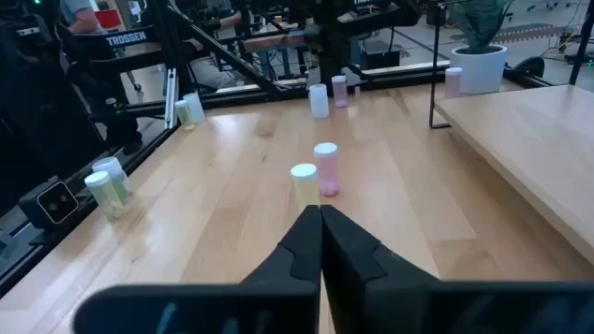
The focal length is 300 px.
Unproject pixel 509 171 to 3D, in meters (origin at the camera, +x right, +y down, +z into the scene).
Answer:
(0.202, 0.004, 0.286)

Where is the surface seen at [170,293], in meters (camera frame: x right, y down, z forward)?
(-0.014, 0.014, 0.034)

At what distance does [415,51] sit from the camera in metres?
3.299

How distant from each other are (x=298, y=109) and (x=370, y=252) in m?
0.610

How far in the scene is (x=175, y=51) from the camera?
710 millimetres

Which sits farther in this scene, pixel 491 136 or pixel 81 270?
pixel 491 136

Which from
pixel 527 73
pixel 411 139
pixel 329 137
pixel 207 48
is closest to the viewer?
pixel 411 139

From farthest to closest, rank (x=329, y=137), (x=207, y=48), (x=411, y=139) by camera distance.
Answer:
(x=207, y=48)
(x=329, y=137)
(x=411, y=139)

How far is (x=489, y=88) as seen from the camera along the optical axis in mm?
586

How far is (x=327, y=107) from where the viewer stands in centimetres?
59.9

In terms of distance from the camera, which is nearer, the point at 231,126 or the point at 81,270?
the point at 81,270

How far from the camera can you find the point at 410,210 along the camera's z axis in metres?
0.327

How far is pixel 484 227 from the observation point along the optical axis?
288 mm

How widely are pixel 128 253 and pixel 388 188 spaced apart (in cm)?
30.9

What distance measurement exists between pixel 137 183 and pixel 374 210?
369 mm

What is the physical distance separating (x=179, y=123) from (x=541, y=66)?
78.2cm

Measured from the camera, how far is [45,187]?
37.9cm

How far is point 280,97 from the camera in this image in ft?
2.430

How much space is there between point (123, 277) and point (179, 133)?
40.3 centimetres

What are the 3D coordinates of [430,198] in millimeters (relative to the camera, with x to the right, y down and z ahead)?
(149, 35, 337)

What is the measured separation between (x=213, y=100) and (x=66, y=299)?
1.874 feet

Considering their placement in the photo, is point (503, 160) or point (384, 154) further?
point (384, 154)

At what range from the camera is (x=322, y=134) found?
535 mm
